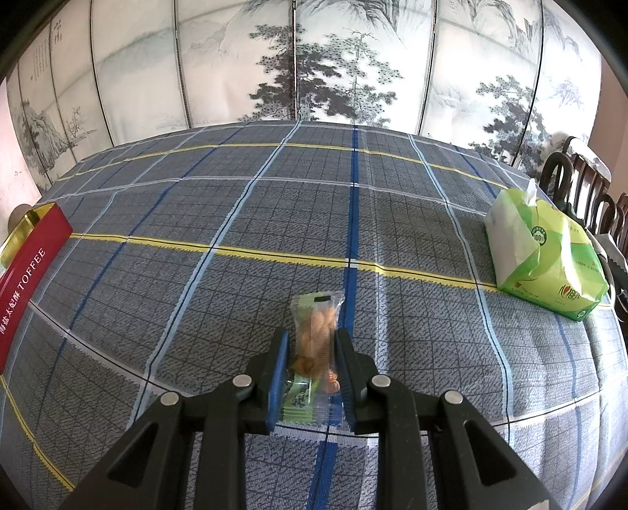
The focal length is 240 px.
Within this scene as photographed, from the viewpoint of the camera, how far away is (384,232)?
190 millimetres

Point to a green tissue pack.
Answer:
(546, 255)

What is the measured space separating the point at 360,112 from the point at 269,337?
0.92 meters

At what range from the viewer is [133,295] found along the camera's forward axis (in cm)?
14.6

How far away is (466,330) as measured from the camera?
131mm

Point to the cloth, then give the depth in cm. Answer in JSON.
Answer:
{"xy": [274, 219], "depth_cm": 20.0}

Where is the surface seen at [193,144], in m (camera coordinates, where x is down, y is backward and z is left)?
(-0.224, -0.348, 0.205)

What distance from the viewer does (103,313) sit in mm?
134

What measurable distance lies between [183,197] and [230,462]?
25.2cm

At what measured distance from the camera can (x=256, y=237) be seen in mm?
184

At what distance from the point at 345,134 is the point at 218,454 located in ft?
1.38

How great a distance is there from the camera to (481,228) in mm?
203

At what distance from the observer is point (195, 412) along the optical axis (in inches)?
2.58

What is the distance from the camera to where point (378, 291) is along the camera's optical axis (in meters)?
0.15

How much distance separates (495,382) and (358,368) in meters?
0.10

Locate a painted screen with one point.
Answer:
(314, 58)

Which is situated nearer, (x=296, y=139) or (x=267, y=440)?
(x=267, y=440)

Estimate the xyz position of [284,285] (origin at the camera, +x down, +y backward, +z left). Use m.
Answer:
(0.009, -0.155, 0.016)

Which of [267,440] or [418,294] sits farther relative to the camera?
[418,294]

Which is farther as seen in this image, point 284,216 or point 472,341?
point 284,216
